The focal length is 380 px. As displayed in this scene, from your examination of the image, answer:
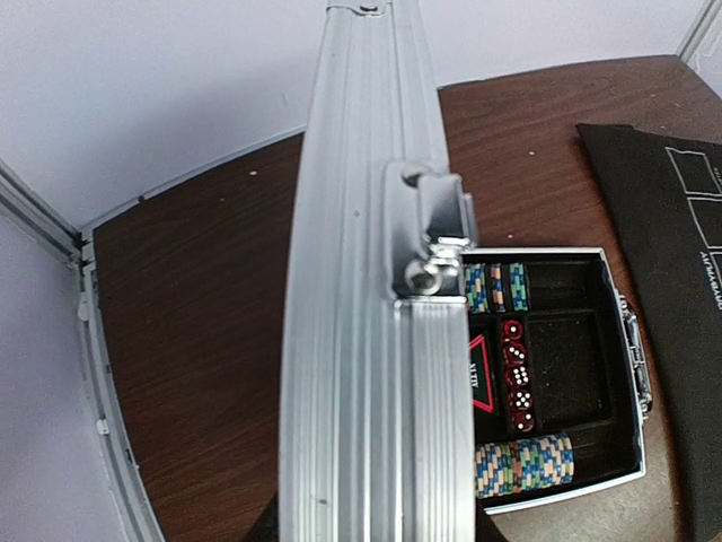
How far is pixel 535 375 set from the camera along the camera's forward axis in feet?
0.910

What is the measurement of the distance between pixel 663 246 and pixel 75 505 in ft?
2.088

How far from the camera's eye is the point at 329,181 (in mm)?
76

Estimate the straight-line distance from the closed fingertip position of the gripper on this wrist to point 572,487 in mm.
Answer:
218

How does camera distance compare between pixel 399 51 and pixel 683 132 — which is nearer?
pixel 399 51

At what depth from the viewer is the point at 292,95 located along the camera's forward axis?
1.221 ft

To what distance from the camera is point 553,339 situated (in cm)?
29.1

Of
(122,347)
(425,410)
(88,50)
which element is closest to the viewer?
(425,410)

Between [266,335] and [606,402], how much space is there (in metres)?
0.294

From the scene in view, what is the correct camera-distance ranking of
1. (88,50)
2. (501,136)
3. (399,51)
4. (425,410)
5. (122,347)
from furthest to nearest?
(501,136) > (122,347) > (88,50) > (399,51) > (425,410)

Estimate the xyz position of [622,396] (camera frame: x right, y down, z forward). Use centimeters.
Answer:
(20.8, 9.5, 25.8)

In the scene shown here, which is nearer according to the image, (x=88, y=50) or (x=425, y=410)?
(x=425, y=410)

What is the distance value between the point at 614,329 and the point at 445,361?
29.1cm

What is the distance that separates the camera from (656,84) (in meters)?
0.479

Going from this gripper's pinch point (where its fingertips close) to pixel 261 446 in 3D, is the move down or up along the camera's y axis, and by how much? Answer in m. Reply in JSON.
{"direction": "down", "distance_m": 0.078}

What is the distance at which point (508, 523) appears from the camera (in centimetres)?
24.6

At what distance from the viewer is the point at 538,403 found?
267 millimetres

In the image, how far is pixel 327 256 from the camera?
7.0 centimetres

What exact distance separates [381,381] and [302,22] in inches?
14.18

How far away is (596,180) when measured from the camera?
1.247 feet

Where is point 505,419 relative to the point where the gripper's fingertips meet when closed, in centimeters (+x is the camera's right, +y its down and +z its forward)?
(9.9, 5.1, 16.6)

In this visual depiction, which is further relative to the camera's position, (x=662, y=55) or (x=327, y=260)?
(x=662, y=55)

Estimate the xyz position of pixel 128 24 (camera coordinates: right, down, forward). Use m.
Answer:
(-0.203, -0.214, 0.221)

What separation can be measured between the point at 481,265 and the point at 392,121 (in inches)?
9.16

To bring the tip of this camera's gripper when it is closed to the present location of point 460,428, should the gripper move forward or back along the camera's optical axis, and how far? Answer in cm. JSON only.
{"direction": "back", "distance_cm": 3.4}

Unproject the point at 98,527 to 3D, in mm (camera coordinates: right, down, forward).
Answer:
(-244, 219, 228)

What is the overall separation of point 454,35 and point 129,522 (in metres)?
0.619
